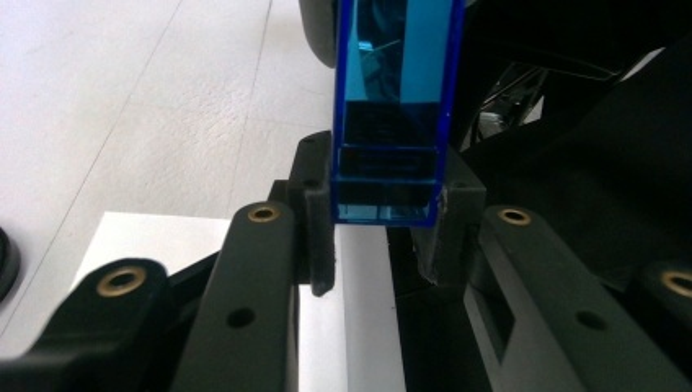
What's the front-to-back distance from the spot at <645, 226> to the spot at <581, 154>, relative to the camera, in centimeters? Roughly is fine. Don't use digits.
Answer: Five centimetres.
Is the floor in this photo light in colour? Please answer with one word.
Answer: Yes
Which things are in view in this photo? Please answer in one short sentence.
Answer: A black gripper, a translucent blue object, a white surface, a light tiled floor and some dark items are in view.
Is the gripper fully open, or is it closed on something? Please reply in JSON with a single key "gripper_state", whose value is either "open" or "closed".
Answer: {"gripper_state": "closed"}
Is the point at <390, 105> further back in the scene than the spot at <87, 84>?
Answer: No.
